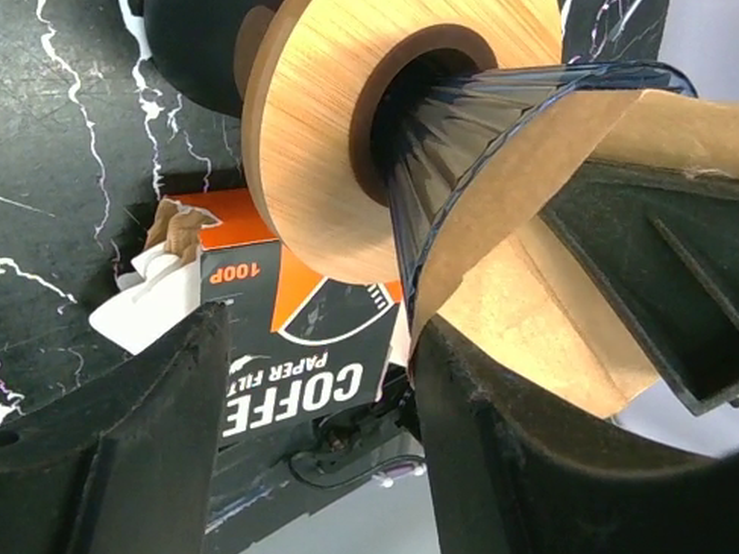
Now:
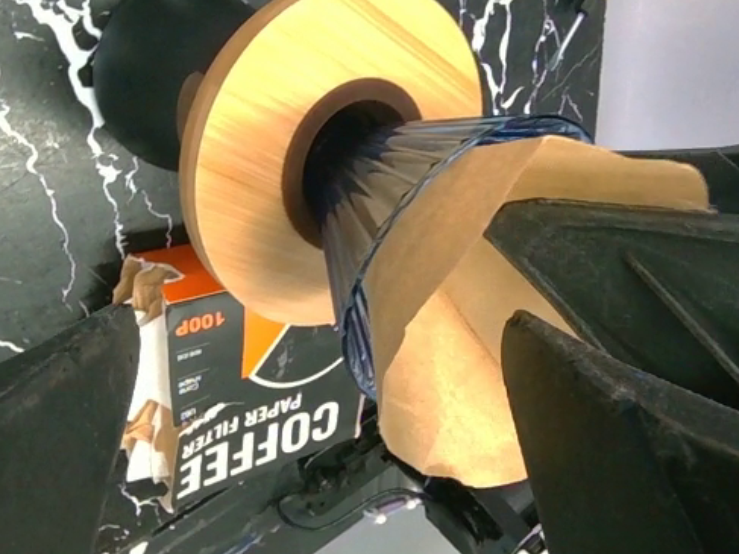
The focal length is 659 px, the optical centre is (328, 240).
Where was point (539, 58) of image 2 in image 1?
[599, 27]
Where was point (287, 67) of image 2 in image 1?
[370, 3]
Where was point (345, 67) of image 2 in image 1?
[428, 9]
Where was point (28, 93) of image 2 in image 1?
[75, 17]
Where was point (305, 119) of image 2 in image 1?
[382, 62]
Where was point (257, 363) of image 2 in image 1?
[287, 318]
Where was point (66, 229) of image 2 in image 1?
[103, 164]
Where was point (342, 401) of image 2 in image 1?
[366, 363]
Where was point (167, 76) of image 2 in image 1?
[225, 9]
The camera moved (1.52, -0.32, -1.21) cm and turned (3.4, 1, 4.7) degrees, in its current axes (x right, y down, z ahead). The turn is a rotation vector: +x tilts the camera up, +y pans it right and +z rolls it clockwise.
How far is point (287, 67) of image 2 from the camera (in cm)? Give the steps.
Same point in image 1: (370, 3)
Lens distortion: small
Corrected for the turn = (370, 3) rotated by (-3.4, -1, -4.7) degrees = (340, 44)
Disparity in x = 340 - 287 = 53 px
Pixels from centre = 340 - 328 = 12 px
Depth = (focal length * move right - pixels from centre * move ahead) / disparity = (659 * 1.52 - 12 * (-1.21)) / 53 = (1001.68 - (-14.52)) / 53 = 1016.2 / 53 = 19.2 cm
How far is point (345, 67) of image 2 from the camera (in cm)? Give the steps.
Same point in image 1: (428, 9)
Lens distortion: small
Corrected for the turn = (428, 9) rotated by (-3.4, -1, -4.7) degrees = (397, 46)
Disparity in x = 397 - 345 = 52 px
Pixels from centre = 397 - 328 = 69 px
Depth = (focal length * move right - pixels from centre * move ahead) / disparity = (659 * 1.52 - 69 * (-1.21)) / 52 = (1001.68 - (-83.49)) / 52 = 1085.17 / 52 = 20.9 cm
